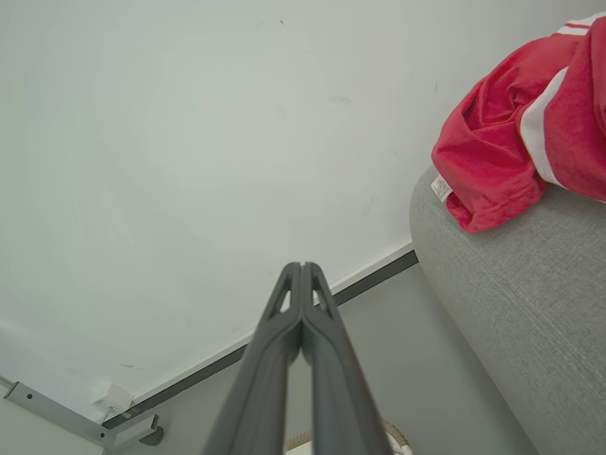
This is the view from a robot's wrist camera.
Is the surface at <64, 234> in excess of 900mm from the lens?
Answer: No.
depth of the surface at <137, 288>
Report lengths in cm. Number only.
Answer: 77
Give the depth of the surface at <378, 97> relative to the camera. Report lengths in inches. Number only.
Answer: 23
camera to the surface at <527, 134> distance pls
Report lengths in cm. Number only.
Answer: 24
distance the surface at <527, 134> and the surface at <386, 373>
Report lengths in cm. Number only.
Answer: 51
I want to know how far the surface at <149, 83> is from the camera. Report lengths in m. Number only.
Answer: 0.56
